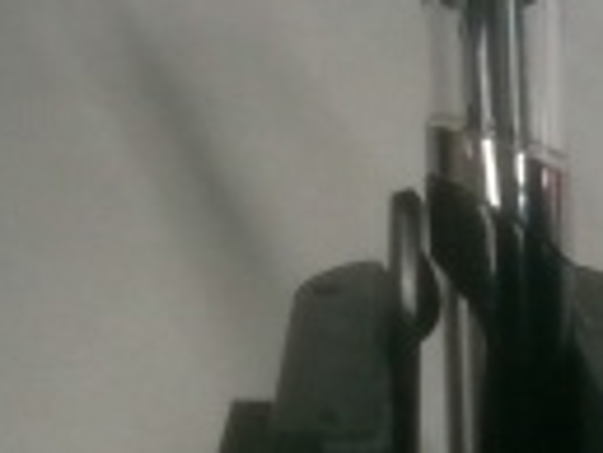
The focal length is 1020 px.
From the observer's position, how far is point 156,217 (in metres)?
0.163

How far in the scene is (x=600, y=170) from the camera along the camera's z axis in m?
0.163

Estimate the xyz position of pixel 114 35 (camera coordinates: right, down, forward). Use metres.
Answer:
(-0.034, -0.035, 0.190)

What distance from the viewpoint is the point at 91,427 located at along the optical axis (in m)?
0.141

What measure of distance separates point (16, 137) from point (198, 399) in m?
0.061

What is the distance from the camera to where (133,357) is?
0.147m

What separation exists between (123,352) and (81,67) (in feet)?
0.201

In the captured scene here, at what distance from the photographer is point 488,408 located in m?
0.079

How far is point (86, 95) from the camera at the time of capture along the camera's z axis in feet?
0.594

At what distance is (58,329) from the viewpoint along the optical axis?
15.1 centimetres

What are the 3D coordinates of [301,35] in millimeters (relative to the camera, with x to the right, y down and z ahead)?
(0, -35, 187)

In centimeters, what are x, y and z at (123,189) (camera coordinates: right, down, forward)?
(-2.8, -0.6, 16.7)

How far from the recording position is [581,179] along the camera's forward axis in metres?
0.163

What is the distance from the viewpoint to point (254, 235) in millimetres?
160
